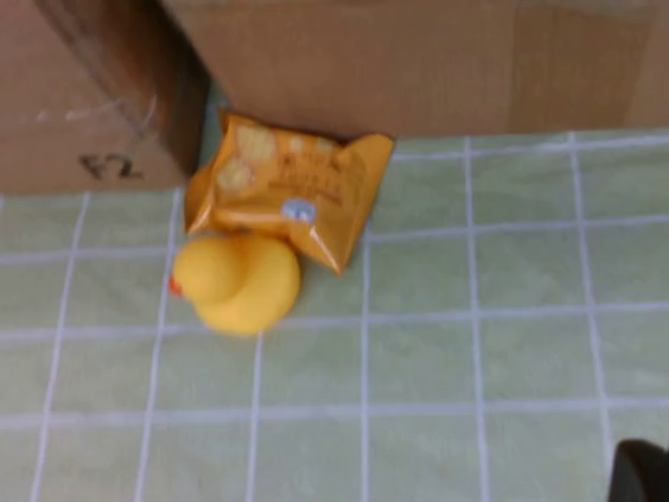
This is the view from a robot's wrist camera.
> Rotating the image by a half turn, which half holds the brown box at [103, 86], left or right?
right
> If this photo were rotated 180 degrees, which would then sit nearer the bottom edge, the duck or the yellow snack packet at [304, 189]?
the yellow snack packet
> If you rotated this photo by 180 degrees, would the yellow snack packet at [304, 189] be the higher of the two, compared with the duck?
no
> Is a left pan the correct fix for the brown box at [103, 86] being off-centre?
yes
